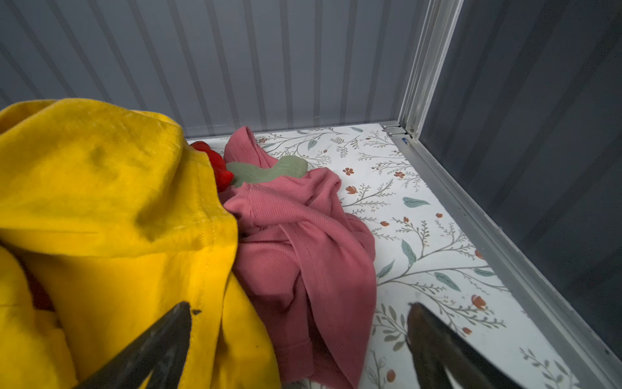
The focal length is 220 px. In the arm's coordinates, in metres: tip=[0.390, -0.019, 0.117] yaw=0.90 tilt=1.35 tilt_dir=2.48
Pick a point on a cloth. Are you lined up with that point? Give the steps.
Cloth: at (117, 226)
Going straight down, the gripper lands at: (300, 370)
Error right in the picture ~ -0.095 m
Error up in the picture ~ 0.038 m
Picture right, in the arm's axes = (cos(yaw), sin(yaw)) = (cos(0.90), sin(0.90)) = (0.622, 0.783)
Picture up, in the arm's axes = (-sin(yaw), cos(yaw)) = (-0.783, 0.622)
Move = error right * picture right + error up * picture up = -0.095 * (0.622, 0.783) + 0.038 * (-0.783, 0.622) = (-0.089, -0.051) m
Target = tip + move = (0.390, -0.019) + (-0.089, -0.051) = (0.301, -0.070) m
Distance to move = sqrt((-0.089)**2 + (-0.051)**2) = 0.103 m
Lined up (within 0.02 m)? 0.103 >= 0.02, so no
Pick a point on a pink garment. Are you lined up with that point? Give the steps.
Pink garment: at (303, 266)
Going straight down, the gripper lands at: (300, 370)
Error right in the picture ~ 0.003 m
Error up in the picture ~ 0.049 m
Picture right, in the arm's axes = (cos(yaw), sin(yaw)) = (cos(0.90), sin(0.90)) = (0.622, 0.783)
Picture up, in the arm's axes = (-sin(yaw), cos(yaw)) = (-0.783, 0.622)
Move = error right * picture right + error up * picture up = 0.003 * (0.622, 0.783) + 0.049 * (-0.783, 0.622) = (-0.037, 0.033) m
Target = tip + move = (0.390, -0.019) + (-0.037, 0.033) = (0.353, 0.014) m
Distance to move = sqrt((-0.037)**2 + 0.033**2) = 0.050 m
Lined up (within 0.02 m)? 0.050 >= 0.02, so no
